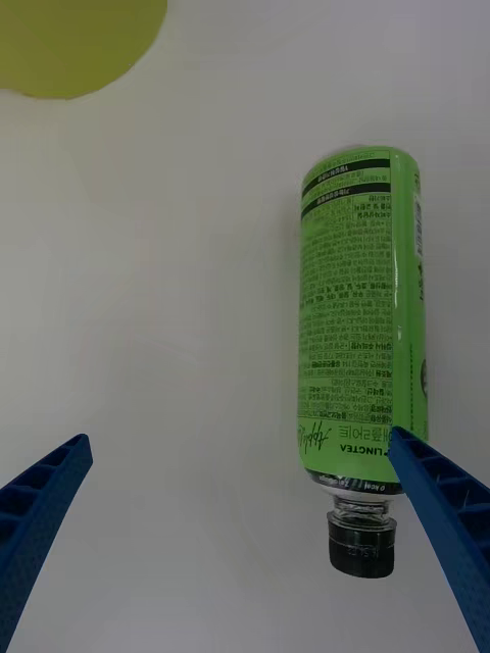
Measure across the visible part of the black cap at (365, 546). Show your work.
True span ≈ 2.9 cm
Edge pixels: (328, 544), (393, 548)
Span in pixels = √((393 - 328)² + (548 - 544)²) = 65 px
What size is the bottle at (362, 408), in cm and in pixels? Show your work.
True span ≈ 20.3 cm
Edge pixels: (362, 147), (362, 576)
Span in pixels = 576 - 147 = 429 px
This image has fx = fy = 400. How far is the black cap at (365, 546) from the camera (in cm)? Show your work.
Depth = focal length · true span / span in pixels = 400 · 2.9 / 65 = 17.8 cm
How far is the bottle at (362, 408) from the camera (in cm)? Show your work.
Depth = focal length · true span / span in pixels = 400 · 20.3 / 429 = 18.9 cm
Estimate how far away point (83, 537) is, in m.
0.234
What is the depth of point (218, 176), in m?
0.272
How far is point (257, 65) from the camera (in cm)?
28.8
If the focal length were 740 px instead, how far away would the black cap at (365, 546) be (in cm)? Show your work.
Depth = focal length · true span / span in pixels = 740 · 2.9 / 65 = 33.0 cm
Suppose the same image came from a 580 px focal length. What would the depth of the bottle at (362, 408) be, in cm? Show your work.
Depth = focal length · true span / span in pixels = 580 · 20.3 / 429 = 27.4 cm
